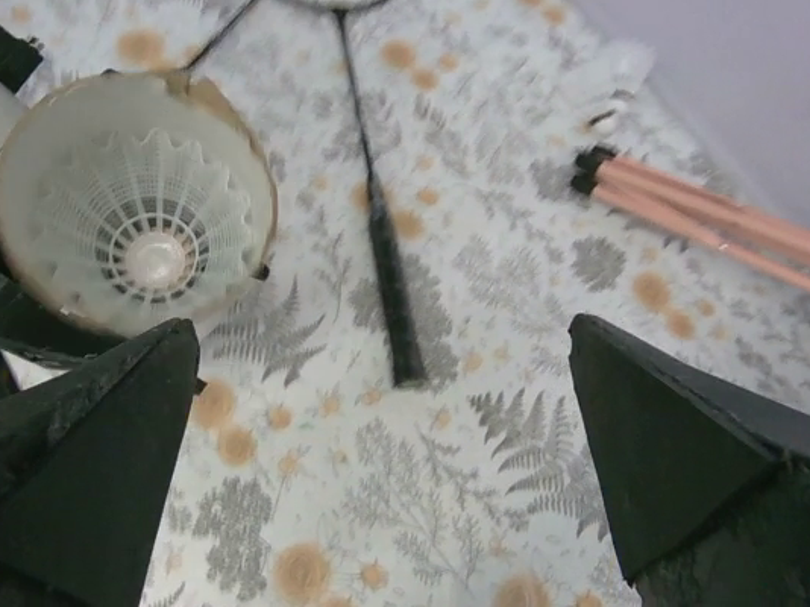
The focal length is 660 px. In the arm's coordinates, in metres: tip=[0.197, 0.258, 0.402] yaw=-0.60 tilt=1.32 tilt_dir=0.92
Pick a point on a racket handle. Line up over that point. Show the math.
Racket handle: at (404, 345)
Going straight down, the gripper lands at: (296, 490)
Offset right in the picture ≈ 0.083 m
Offset up in the picture ≈ 0.117 m
Picture right, in the arm's axes = (cos(yaw), sin(yaw)) = (cos(-0.60), sin(-0.60)) = (0.825, -0.565)
Picture up, in the arm's axes = (-sin(yaw), cos(yaw)) = (0.565, 0.825)
Move = offset right × picture right + offset up × picture up = 0.083 × (0.825, -0.565) + 0.117 × (0.565, 0.825) = (0.135, 0.050) m
New position = tip + move = (0.197, 0.258) + (0.135, 0.050) = (0.332, 0.308) m
Length of the move = √(0.135² + 0.050²) = 0.144 m
Already lined up (within 0.02 m)? 0.144 ≥ 0.02, so no
